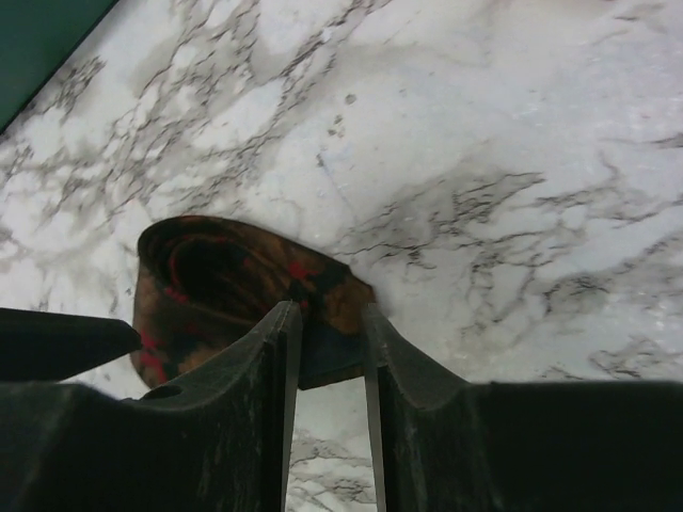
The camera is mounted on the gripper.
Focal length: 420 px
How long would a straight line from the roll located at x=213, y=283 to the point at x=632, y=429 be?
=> 21.9 centimeters
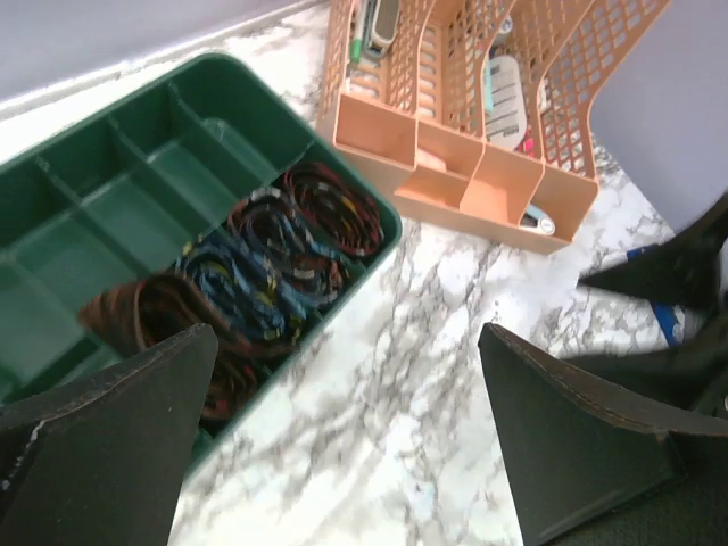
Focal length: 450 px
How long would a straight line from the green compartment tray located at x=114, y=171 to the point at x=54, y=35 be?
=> 12.0 centimeters
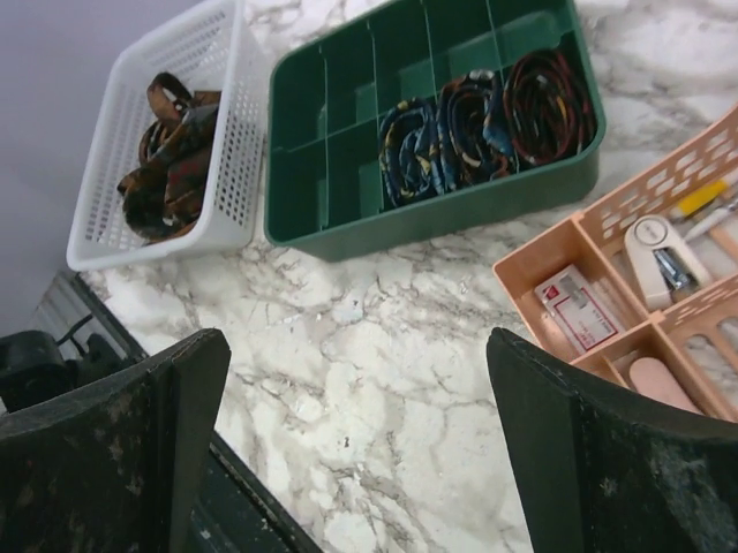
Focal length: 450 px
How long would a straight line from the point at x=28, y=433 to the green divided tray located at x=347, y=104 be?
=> 50.4 centimeters
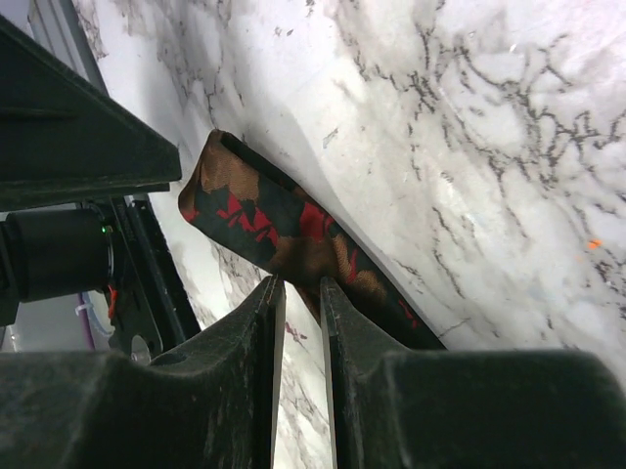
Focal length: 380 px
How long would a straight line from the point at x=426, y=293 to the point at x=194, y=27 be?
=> 18.2 centimeters
